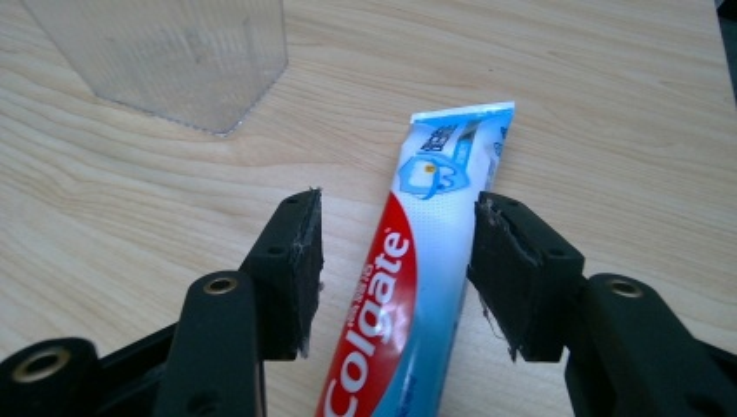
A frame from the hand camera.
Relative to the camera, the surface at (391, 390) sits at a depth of 11.9 cm.
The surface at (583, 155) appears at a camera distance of 21.7 cm.
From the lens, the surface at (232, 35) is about 18.6 cm away.
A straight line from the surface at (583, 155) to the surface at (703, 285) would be 8.5 cm long.
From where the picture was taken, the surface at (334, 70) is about 25.4 cm away.
